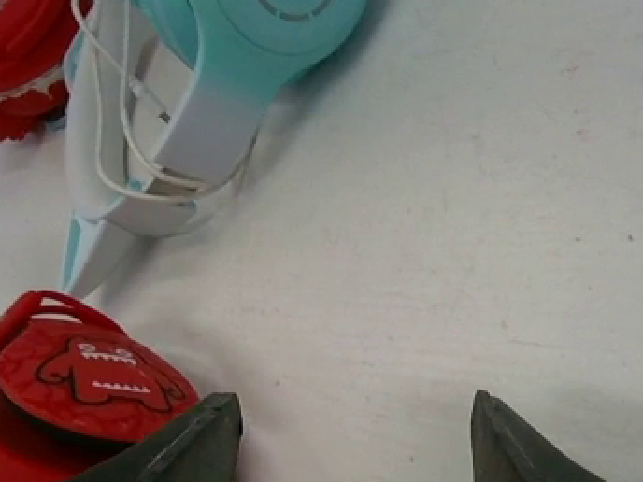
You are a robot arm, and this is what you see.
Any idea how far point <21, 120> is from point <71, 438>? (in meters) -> 0.333 m
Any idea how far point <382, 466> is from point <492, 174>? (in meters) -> 0.088 m
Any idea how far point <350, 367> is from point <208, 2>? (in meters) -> 0.125 m
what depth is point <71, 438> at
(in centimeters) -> 19.4 cm
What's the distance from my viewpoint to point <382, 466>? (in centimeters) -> 19.7 cm
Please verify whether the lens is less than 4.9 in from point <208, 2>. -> No
